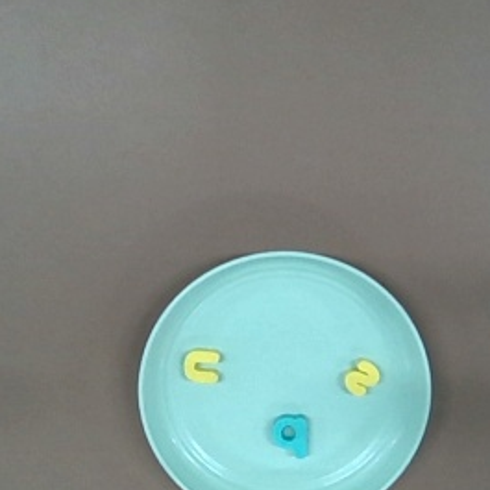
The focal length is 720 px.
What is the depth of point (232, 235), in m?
0.49
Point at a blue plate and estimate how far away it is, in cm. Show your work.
Position in the image: (285, 374)
Endpoints: (139, 390), (429, 390)
Size in pixels = 429 - 139 = 290 px
True size ≈ 19.8 cm
Distance from the camera = focal length · true size / size in pixels = 720 · 19.8 / 290 = 49.2 cm
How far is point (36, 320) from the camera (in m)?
0.51
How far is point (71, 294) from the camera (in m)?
0.50
